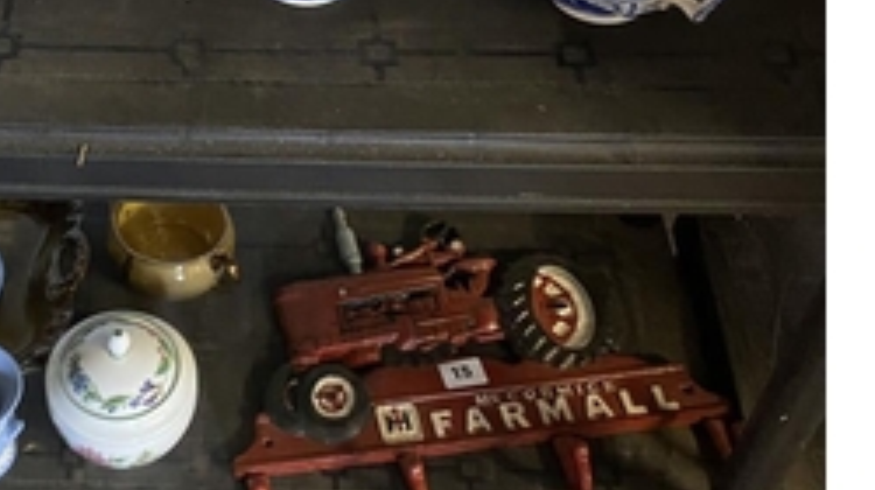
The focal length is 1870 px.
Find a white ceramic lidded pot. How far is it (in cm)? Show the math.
Position in the image: (120, 390)
Endpoints: (120, 467), (124, 313)
Size in pixels = √((124 - 120)² + (467 - 313)²) = 154 px
Physical size ≈ 9.5 cm
Depth = focal length × physical size / size in pixels = 1870 × 9.5 / 154 = 115.4 cm
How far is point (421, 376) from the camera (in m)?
1.19
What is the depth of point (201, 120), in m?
0.92
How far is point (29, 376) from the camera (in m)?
1.22
